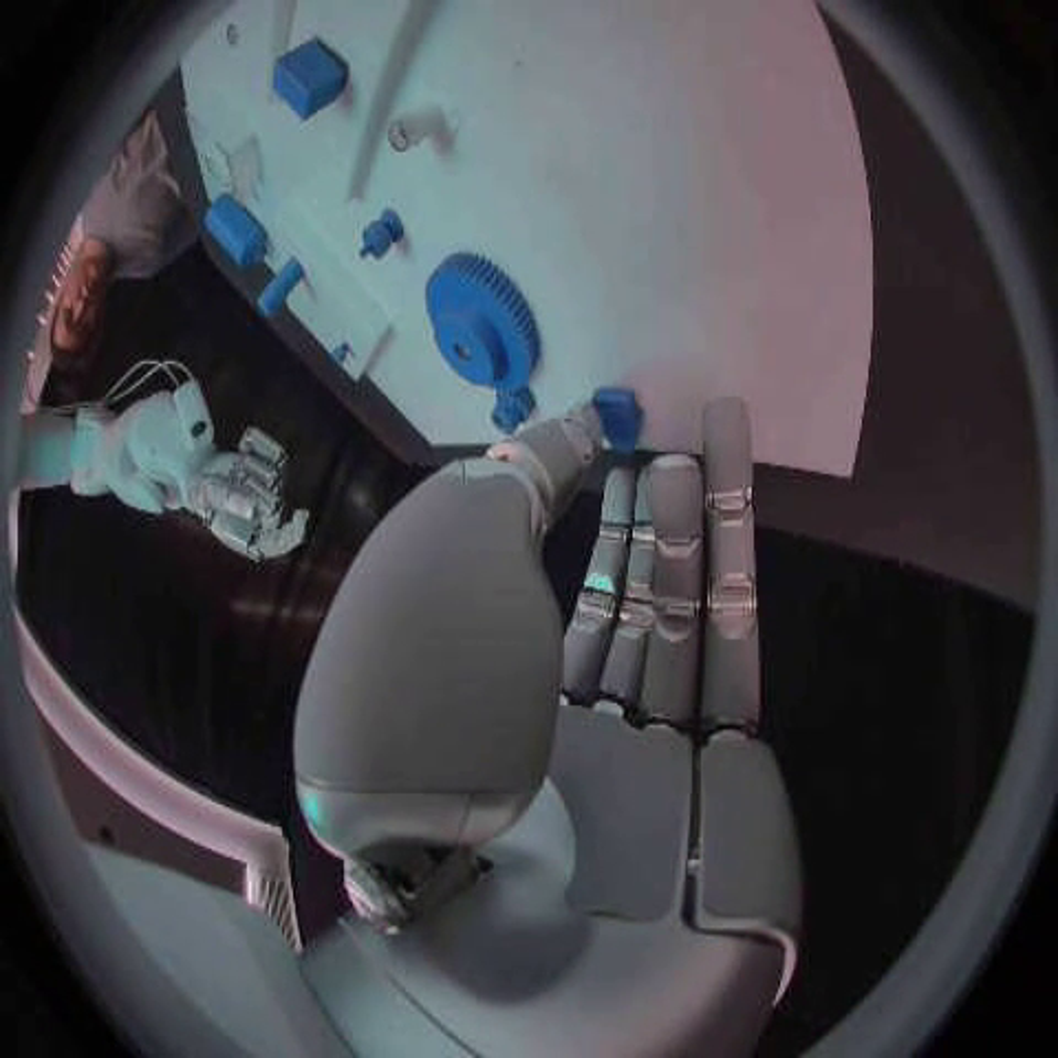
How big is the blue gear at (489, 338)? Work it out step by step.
Actual size ≈ 5.9 cm
Edges: (449, 259), (515, 389)
Size in pixels = sqrt((515 - 449)^2 + (389 - 259)^2) = 146 px
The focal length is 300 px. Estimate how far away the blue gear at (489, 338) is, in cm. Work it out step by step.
Distance = focal length * actual size / size in pixels = 300 * 5.9 / 146 = 12.1 cm
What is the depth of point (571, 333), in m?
0.116
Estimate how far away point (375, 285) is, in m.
0.149
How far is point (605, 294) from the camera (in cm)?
9.3
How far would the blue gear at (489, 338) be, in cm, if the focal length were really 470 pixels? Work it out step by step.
Distance = focal length * actual size / size in pixels = 470 * 5.9 / 146 = 19.0 cm
